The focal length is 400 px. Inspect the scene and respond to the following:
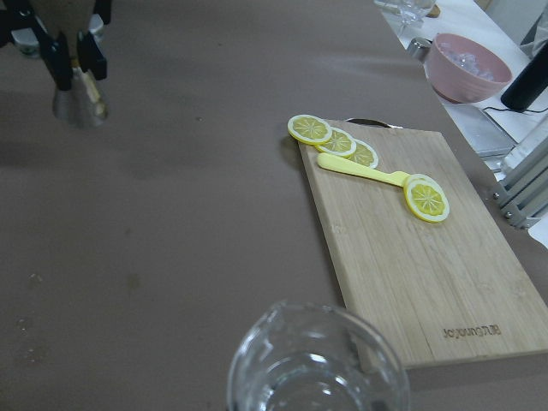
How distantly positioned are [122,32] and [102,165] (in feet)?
0.865

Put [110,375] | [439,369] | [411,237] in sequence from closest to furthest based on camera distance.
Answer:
[110,375]
[439,369]
[411,237]

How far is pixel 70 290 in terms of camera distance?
324mm

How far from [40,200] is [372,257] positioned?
1.076 feet

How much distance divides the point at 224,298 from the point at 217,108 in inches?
10.63

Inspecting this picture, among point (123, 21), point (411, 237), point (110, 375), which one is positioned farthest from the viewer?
point (123, 21)

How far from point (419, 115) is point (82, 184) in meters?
0.520

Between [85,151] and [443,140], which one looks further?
[443,140]

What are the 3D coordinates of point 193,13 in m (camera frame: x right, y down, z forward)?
(-0.135, -0.319, 0.662)

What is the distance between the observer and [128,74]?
0.515 meters

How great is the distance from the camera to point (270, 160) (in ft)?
1.599

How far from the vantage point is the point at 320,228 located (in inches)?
17.36

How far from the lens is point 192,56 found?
581mm

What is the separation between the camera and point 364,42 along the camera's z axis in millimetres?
772

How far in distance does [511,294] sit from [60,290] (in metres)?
0.450

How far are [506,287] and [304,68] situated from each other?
43.2 centimetres

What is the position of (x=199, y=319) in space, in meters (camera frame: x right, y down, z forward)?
(-0.065, 0.099, 0.338)

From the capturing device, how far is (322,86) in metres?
0.628

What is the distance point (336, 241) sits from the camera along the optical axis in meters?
0.413

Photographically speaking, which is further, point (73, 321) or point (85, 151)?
point (85, 151)

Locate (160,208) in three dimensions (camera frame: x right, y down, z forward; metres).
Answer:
(-0.115, 0.004, 0.398)

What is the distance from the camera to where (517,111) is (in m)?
0.993

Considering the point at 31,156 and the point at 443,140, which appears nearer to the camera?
the point at 31,156
